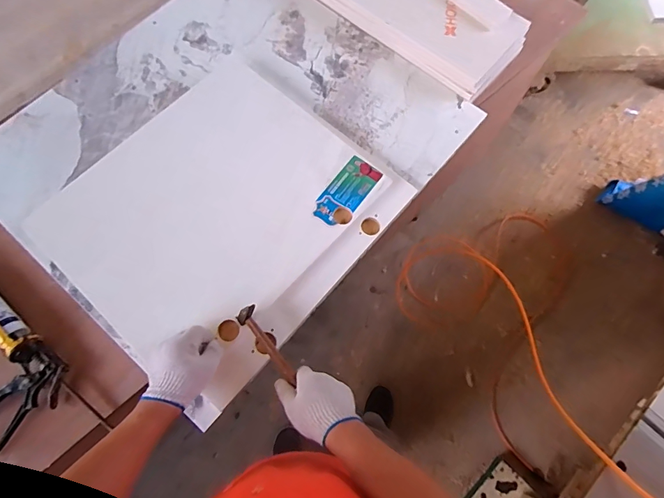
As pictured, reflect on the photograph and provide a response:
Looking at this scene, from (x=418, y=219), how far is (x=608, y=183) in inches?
34.96

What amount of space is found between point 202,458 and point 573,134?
2.14m

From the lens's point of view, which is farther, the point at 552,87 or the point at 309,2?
the point at 552,87

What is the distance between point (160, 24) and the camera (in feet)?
3.25

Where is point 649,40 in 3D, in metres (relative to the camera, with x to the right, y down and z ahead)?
(1.389, -0.912, 1.821)

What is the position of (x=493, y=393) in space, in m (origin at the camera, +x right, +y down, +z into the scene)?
(0.603, 0.536, 1.554)

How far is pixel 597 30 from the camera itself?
1788 millimetres

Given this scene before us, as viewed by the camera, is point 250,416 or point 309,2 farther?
point 250,416

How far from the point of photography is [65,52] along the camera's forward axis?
106.1cm

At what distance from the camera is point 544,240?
68.82 inches

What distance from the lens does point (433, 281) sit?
65.48 inches

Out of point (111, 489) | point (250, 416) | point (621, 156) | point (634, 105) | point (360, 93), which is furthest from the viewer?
point (634, 105)

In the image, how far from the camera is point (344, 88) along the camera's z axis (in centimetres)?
94.4

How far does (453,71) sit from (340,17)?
0.31 m

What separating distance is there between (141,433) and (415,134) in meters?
0.75

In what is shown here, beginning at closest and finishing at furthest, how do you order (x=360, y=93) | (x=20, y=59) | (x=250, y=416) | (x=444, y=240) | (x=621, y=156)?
(x=360, y=93), (x=20, y=59), (x=250, y=416), (x=444, y=240), (x=621, y=156)

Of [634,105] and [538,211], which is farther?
[634,105]

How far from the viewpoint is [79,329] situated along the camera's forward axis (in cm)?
78.3

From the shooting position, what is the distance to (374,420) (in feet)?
4.83

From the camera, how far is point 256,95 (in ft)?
2.98

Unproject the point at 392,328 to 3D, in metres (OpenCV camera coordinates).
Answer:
(0.242, 0.315, 1.663)

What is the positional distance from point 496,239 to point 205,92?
1281 millimetres

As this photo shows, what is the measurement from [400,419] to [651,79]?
2.12 m
